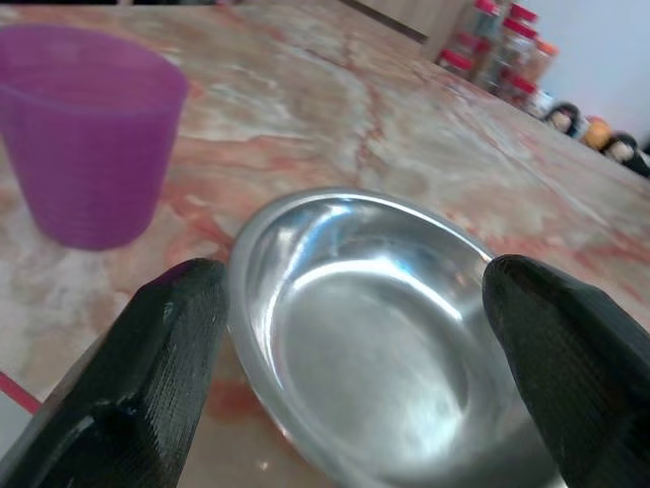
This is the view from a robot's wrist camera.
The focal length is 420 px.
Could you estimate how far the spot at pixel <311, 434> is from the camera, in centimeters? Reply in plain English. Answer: The camera is separated from the spot at pixel <311, 434> by 13 centimeters.
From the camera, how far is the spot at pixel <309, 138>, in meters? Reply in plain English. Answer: Seen from the camera, the spot at pixel <309, 138> lies at a depth of 0.37 meters.
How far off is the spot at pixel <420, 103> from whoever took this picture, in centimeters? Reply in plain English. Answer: Along the camera's viewing axis, the spot at pixel <420, 103> is 58 centimeters out.
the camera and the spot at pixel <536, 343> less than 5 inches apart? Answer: yes
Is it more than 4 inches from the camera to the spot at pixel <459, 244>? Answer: yes
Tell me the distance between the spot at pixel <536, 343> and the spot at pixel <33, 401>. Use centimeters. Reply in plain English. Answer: A string stretched from the spot at pixel <536, 343> to the spot at pixel <33, 401> would measure 16 centimeters.
